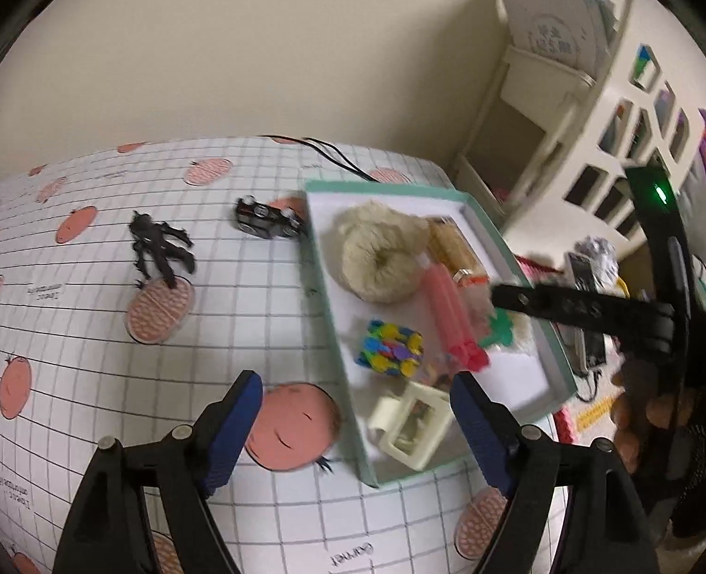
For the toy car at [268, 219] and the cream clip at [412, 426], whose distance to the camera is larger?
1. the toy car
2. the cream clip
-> 1. the toy car
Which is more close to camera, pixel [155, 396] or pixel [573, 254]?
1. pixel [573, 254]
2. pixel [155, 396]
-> 2. pixel [155, 396]
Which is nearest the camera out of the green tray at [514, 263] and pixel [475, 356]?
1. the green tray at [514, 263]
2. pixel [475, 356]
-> 2. pixel [475, 356]
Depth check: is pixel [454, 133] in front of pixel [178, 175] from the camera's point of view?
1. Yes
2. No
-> 2. No
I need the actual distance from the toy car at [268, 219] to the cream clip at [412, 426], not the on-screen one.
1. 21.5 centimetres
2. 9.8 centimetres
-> 1. 21.5 centimetres
